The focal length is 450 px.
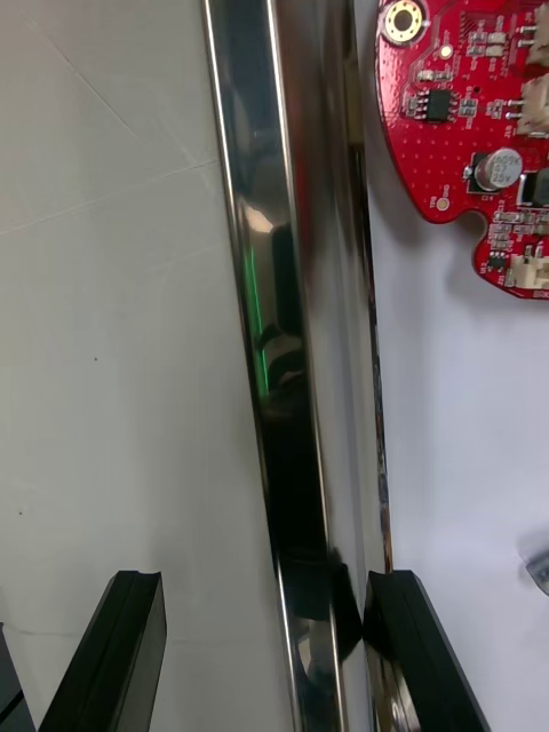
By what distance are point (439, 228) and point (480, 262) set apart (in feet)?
0.043

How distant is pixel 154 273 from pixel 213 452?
4.9 cm

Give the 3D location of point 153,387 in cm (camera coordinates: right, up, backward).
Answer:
(-2.9, -0.6, -12.0)

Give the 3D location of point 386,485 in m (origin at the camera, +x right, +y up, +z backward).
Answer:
(0.030, -0.029, -0.110)

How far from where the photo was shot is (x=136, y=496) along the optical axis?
0.429 ft

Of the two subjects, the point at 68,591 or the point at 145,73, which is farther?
the point at 68,591

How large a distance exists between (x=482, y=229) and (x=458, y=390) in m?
0.035

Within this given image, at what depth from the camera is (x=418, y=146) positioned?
0.267 ft

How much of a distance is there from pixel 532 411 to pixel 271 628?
0.096m

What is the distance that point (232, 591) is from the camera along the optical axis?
13.3 cm

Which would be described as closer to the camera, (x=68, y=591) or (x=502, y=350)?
(x=502, y=350)

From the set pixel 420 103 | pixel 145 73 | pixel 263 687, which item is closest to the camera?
pixel 420 103

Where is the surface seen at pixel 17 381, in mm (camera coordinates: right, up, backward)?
(-70, -4, -128)

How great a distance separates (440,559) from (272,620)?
5.4 cm

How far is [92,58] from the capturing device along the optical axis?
10.1cm

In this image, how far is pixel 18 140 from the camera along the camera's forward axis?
0.108m

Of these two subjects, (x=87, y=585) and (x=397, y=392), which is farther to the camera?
(x=87, y=585)

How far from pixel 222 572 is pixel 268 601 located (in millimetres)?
16

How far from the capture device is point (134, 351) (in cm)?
11.8

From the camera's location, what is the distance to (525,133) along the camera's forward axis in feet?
0.256

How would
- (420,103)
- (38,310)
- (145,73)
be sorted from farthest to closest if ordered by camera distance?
(38,310) > (145,73) > (420,103)

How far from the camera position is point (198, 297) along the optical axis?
0.111 meters

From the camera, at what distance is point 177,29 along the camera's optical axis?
0.096 m
